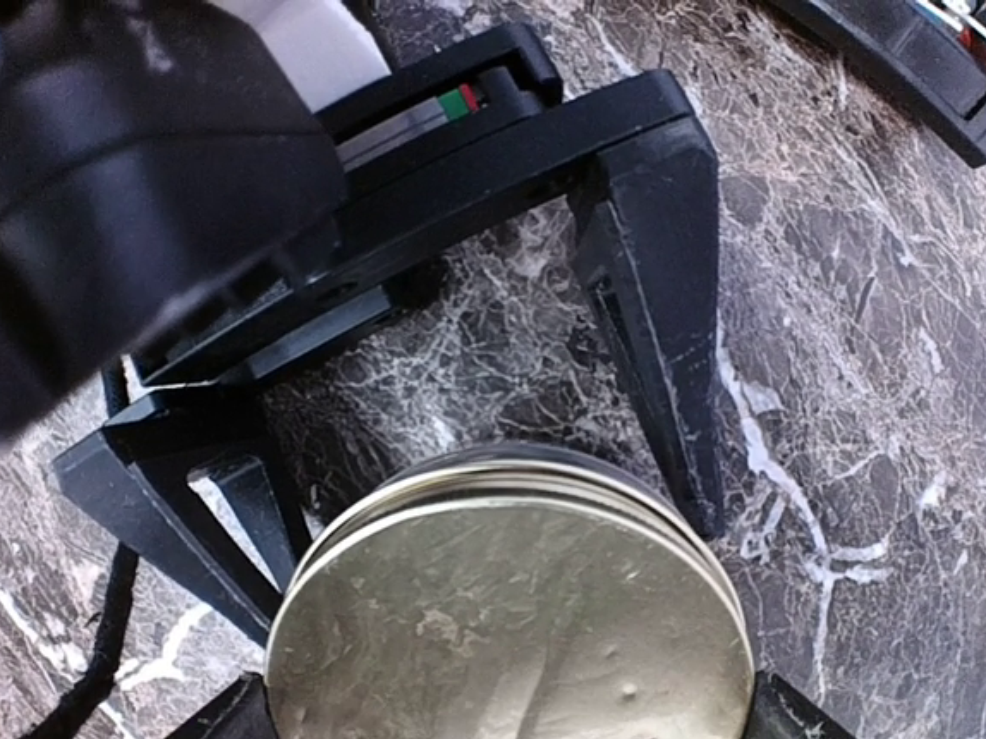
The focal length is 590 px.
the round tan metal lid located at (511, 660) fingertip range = 16 mm
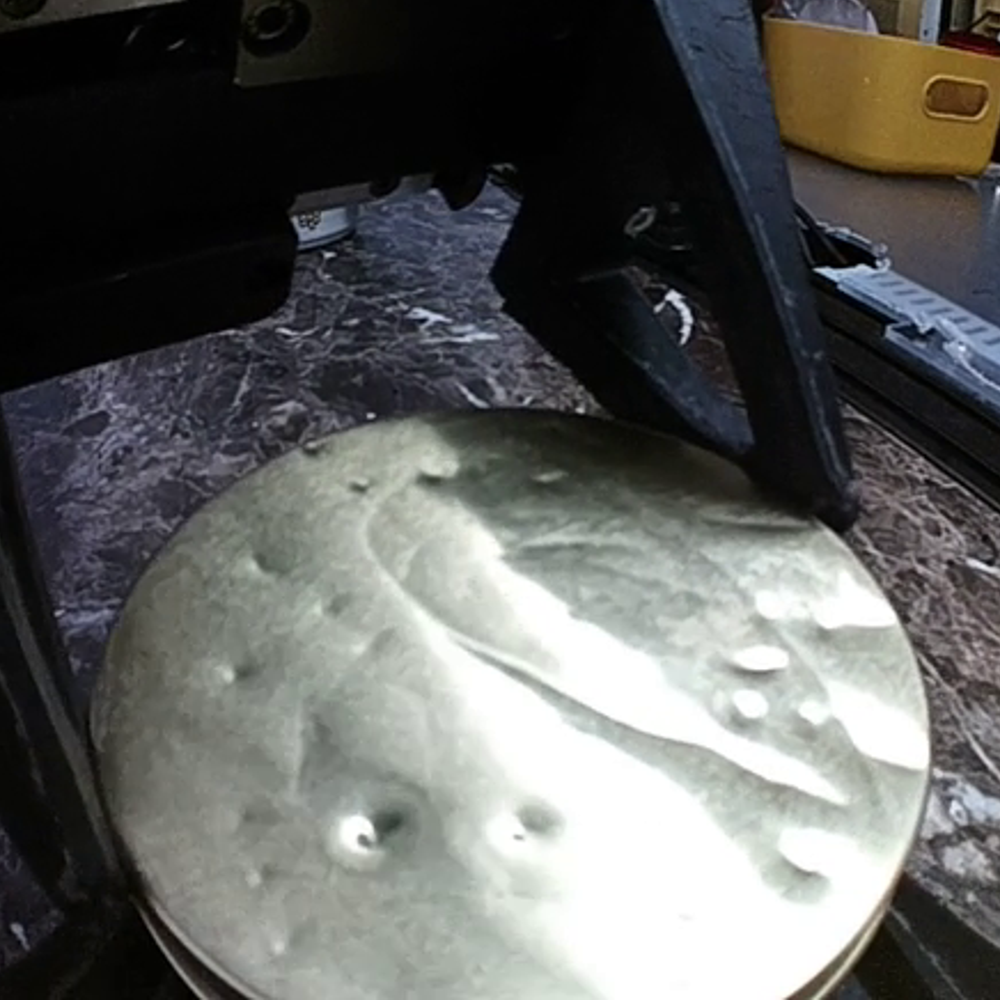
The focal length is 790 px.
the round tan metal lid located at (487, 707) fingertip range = 42 mm
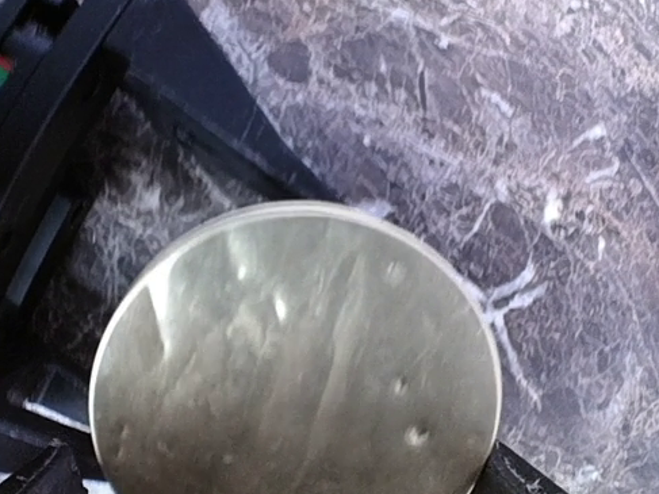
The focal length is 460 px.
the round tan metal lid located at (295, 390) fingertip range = 27 mm
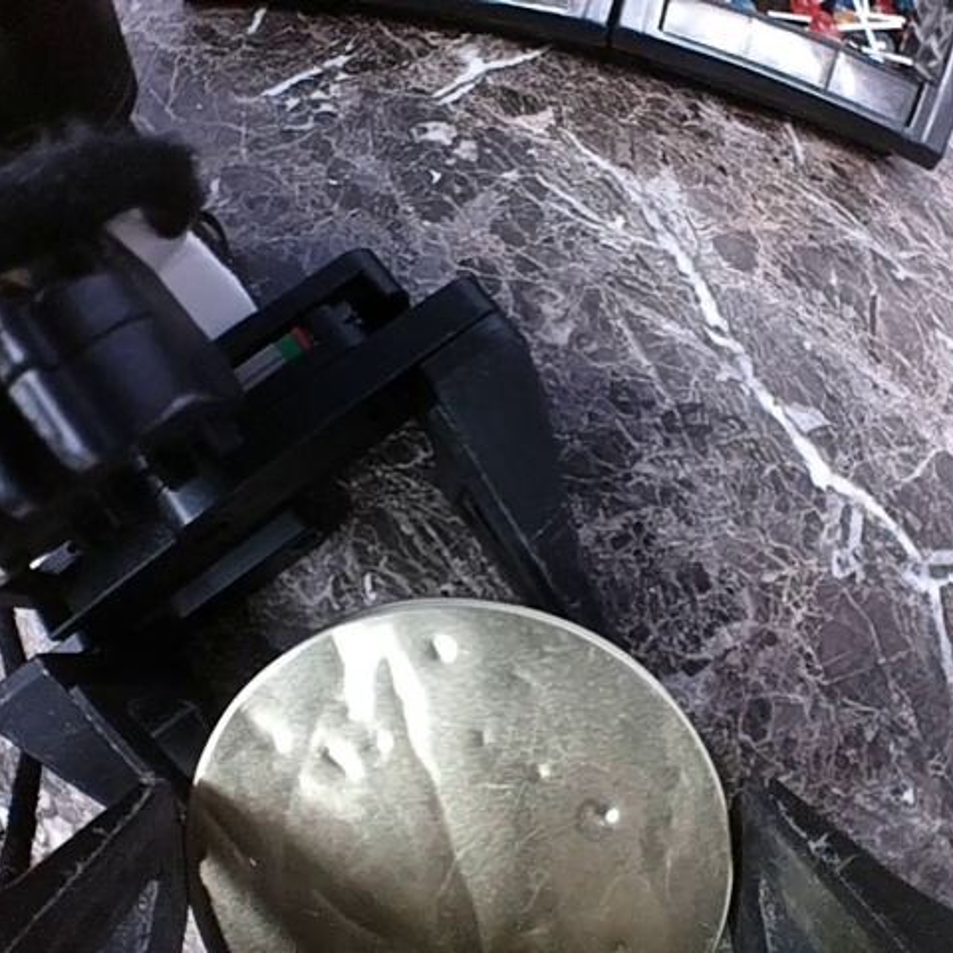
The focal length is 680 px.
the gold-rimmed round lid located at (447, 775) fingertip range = 11 mm
